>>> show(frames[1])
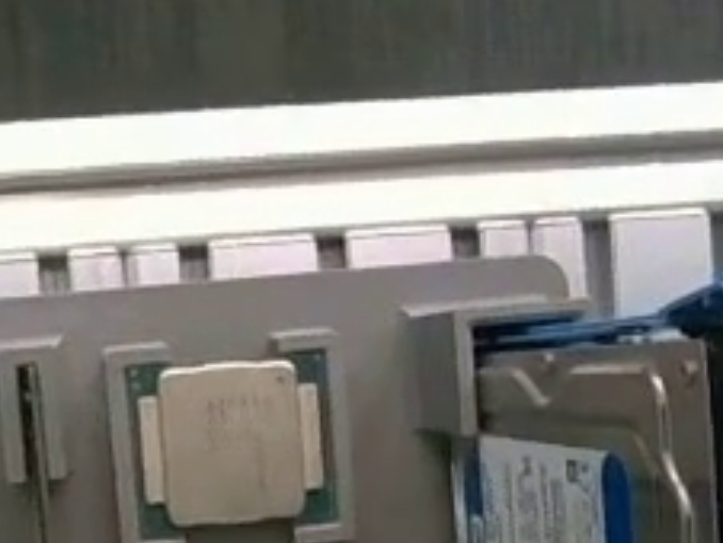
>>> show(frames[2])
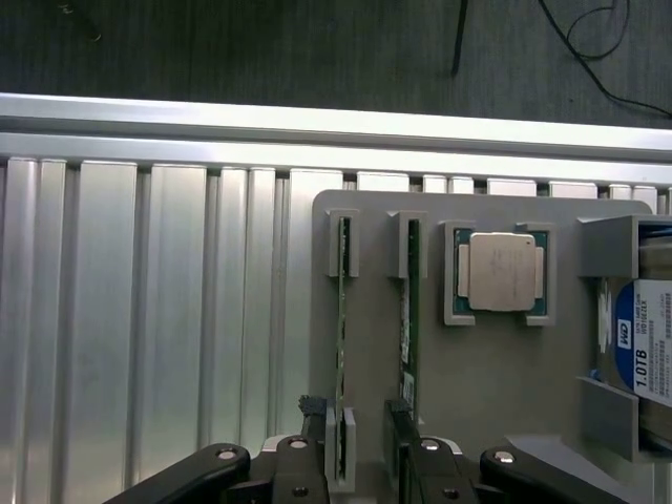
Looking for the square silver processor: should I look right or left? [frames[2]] right
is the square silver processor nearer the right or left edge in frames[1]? left
